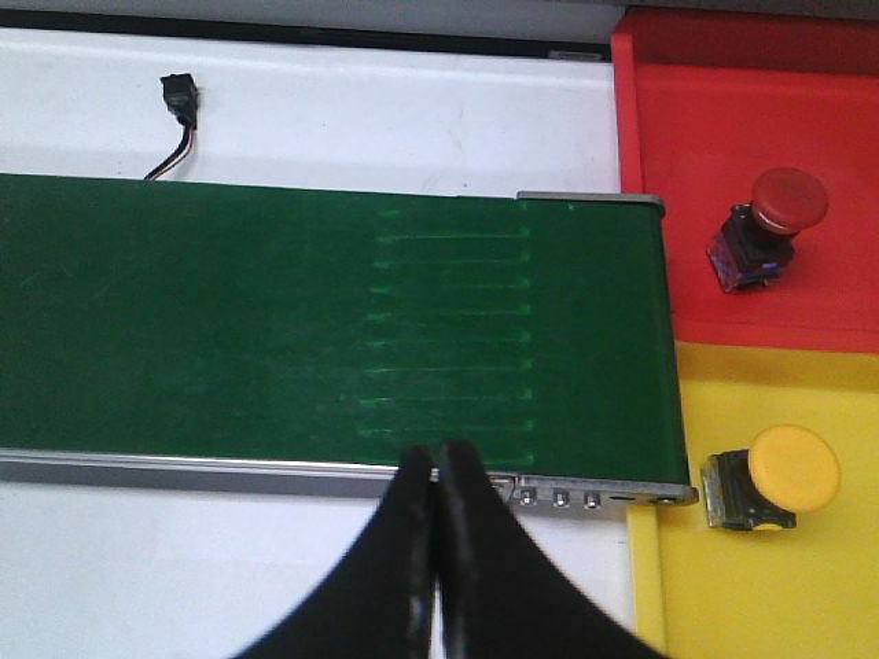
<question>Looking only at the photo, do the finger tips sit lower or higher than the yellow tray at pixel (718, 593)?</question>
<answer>higher</answer>
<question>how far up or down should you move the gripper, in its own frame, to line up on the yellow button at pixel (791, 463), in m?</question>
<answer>down 0.093 m</answer>
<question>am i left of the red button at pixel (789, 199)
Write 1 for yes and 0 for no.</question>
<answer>1</answer>
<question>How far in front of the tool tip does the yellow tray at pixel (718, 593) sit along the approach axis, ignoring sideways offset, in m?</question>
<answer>~0.175 m</answer>
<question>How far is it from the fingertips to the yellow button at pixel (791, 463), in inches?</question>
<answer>~9.3 in</answer>
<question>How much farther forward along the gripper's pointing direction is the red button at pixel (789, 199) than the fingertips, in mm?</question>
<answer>~257 mm</answer>
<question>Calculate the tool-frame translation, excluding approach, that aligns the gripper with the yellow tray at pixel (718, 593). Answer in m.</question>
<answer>right 0.138 m, down 0.181 m</answer>
